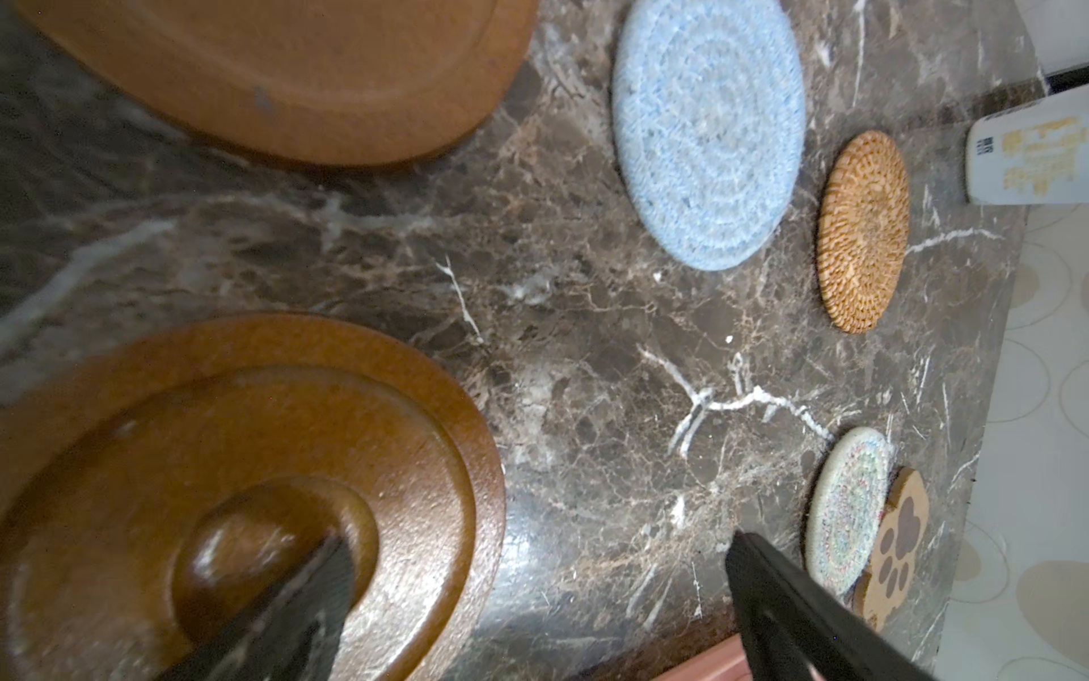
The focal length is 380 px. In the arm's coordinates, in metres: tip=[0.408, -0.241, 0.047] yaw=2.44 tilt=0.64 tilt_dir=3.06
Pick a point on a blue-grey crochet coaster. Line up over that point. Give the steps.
Blue-grey crochet coaster: pixel (709, 88)
Going straight down, the gripper lands at: (503, 516)
Offset right in the image ≈ 0.084 m
Offset up in the image ≈ 0.130 m
Image right, in the arm's axes = (cos(yaw), sin(yaw)) = (cos(2.44), sin(2.44)) = (-0.764, 0.645)
Image up, in the arm's axes = (-sin(yaw), cos(yaw)) = (-0.645, -0.764)
Move = offset right · image right + offset up · image up = 0.084 · (-0.764, 0.645) + 0.130 · (-0.645, -0.764) = (-0.148, -0.045) m
New position = tip + move = (0.408, -0.241) + (-0.148, -0.045) = (0.260, -0.286) m
Distance to move = √((-0.148)² + (-0.045)²) = 0.155 m
Lined up before the move (within 0.02 m)? 0.155 ≥ 0.02, so no
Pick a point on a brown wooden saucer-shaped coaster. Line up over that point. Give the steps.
Brown wooden saucer-shaped coaster: pixel (864, 211)
Going straight down, the gripper lands at: (503, 516)
Offset right in the image ≈ 0.225 m
Offset up in the image ≈ 0.104 m
Image right, in the arm's axes = (cos(yaw), sin(yaw)) = (cos(2.44), sin(2.44)) = (-0.764, 0.645)
Image up, in the arm's axes = (-sin(yaw), cos(yaw)) = (-0.645, -0.764)
Move = offset right · image right + offset up · image up = 0.225 · (-0.764, 0.645) + 0.104 · (-0.645, -0.764) = (-0.239, 0.066) m
New position = tip + move = (0.408, -0.241) + (-0.239, 0.066) = (0.169, -0.175) m
Distance to move = √((-0.239)² + 0.066²) = 0.248 m
Lined up before the move (within 0.02 m)? 0.248 ≥ 0.02, so no
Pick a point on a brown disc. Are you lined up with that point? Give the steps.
Brown disc: pixel (315, 81)
Going straight down, the gripper lands at: (503, 516)
Offset right in the image ≈ -0.042 m
Offset up in the image ≈ 0.102 m
Image right, in the arm's axes = (cos(yaw), sin(yaw)) = (cos(2.44), sin(2.44)) = (-0.764, 0.645)
Image up, in the arm's axes = (-sin(yaw), cos(yaw)) = (-0.645, -0.764)
Move = offset right · image right + offset up · image up = -0.042 · (-0.764, 0.645) + 0.102 · (-0.645, -0.764) = (-0.034, -0.105) m
New position = tip + move = (0.408, -0.241) + (-0.034, -0.105) = (0.374, -0.346) m
Distance to move = √((-0.034)² + (-0.105)²) = 0.110 m
Lined up (within 0.02 m)? 0.110 ≥ 0.02, so no
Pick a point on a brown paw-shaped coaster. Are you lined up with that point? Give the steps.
Brown paw-shaped coaster: pixel (890, 571)
Going straight down, the gripper lands at: (503, 516)
Offset right in the image ≈ 0.354 m
Offset up in the image ≈ -0.154 m
Image right, in the arm's axes = (cos(yaw), sin(yaw)) = (cos(2.44), sin(2.44)) = (-0.764, 0.645)
Image up, in the arm's axes = (-sin(yaw), cos(yaw)) = (-0.645, -0.764)
Move = offset right · image right + offset up · image up = 0.354 · (-0.764, 0.645) + (-0.154) · (-0.645, -0.764) = (-0.171, 0.346) m
New position = tip + move = (0.408, -0.241) + (-0.171, 0.346) = (0.237, 0.105) m
Distance to move = √((-0.171)² + 0.346²) = 0.386 m
Lined up (within 0.02 m)? 0.386 ≥ 0.02, so no
